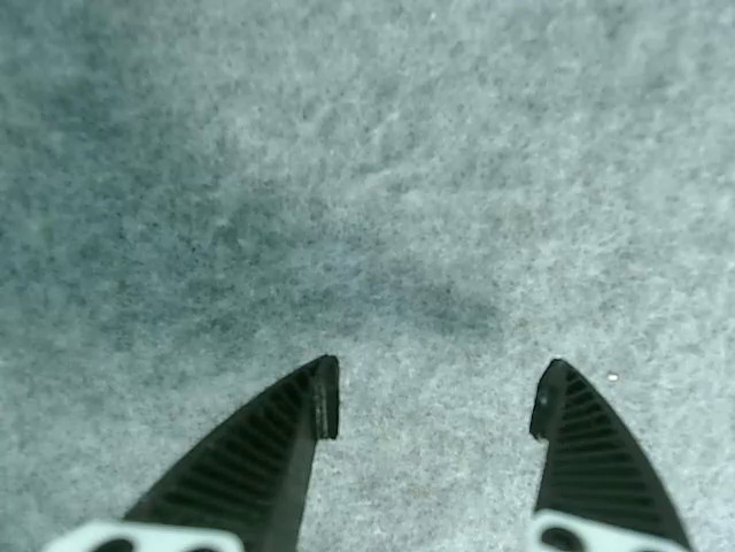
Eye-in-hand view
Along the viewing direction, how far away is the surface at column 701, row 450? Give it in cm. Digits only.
14.3
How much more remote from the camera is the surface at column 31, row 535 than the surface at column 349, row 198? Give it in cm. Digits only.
2.2
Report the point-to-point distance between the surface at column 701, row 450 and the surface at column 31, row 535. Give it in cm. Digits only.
19.2
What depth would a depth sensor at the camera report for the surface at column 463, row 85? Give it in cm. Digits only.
12.1
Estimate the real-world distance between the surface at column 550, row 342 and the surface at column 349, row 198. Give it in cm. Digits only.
6.5
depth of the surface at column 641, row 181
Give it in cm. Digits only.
12.5
